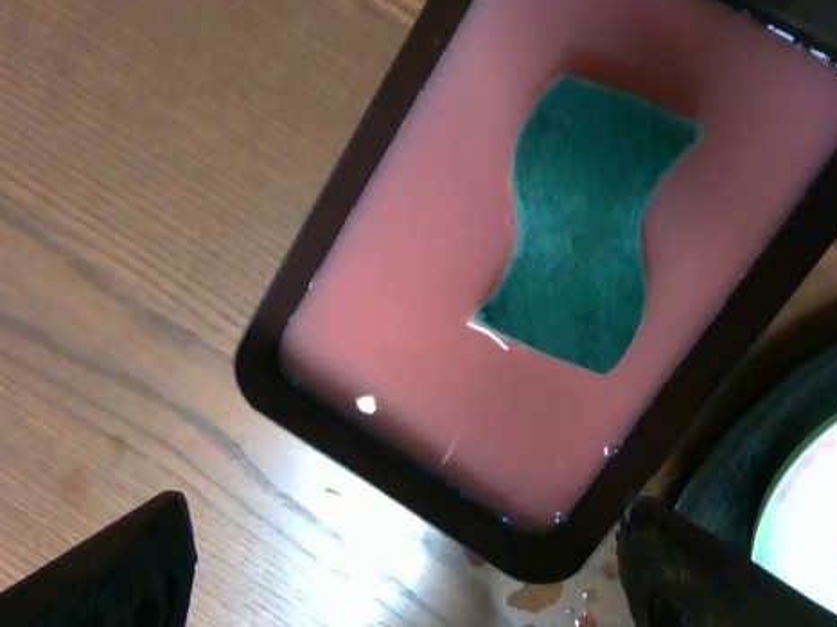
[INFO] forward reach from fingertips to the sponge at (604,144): 18 centimeters
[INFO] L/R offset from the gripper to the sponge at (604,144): 8 centimeters right
